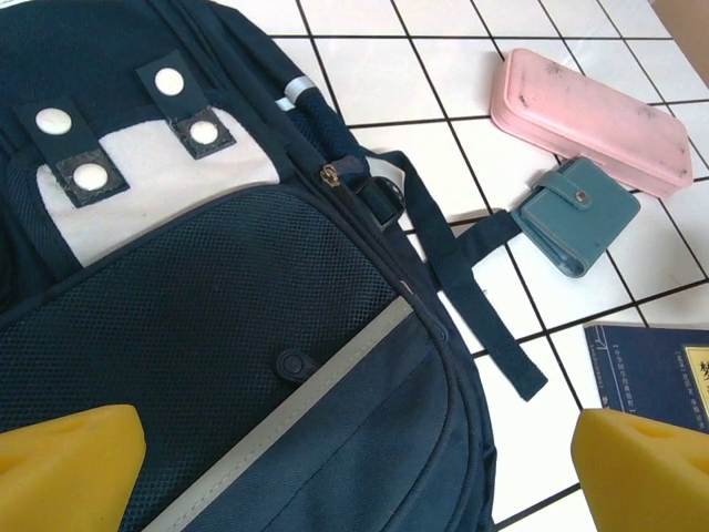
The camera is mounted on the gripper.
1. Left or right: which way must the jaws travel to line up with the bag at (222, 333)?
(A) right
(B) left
B
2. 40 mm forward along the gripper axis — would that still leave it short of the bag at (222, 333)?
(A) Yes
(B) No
A
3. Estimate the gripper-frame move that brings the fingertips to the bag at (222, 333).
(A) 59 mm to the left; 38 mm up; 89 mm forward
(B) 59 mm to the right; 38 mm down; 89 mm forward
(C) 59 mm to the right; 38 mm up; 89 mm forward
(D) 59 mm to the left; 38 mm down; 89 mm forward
D
